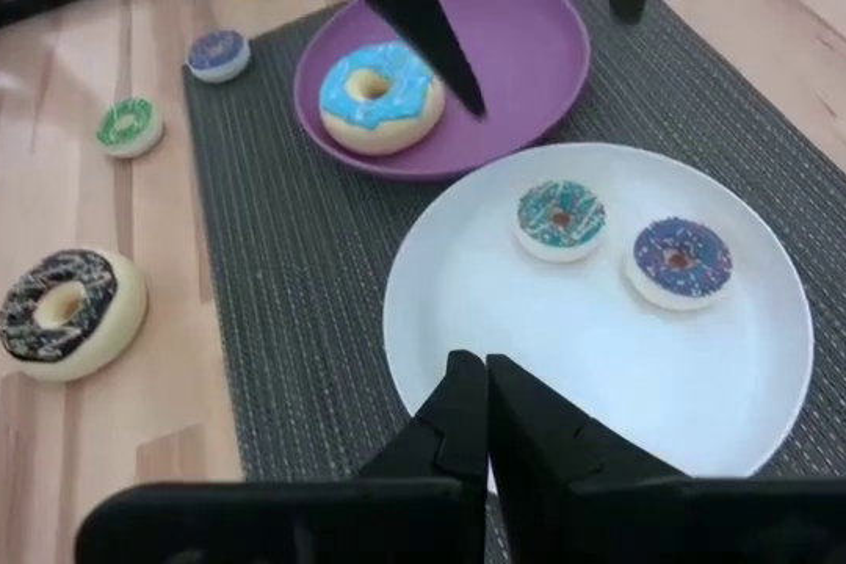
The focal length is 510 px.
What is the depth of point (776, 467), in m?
0.221
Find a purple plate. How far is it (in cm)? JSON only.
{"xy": [522, 36], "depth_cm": 36.1}
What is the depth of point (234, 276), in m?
0.316
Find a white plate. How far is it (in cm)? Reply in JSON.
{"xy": [690, 378], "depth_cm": 23.9}
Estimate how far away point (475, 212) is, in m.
0.293
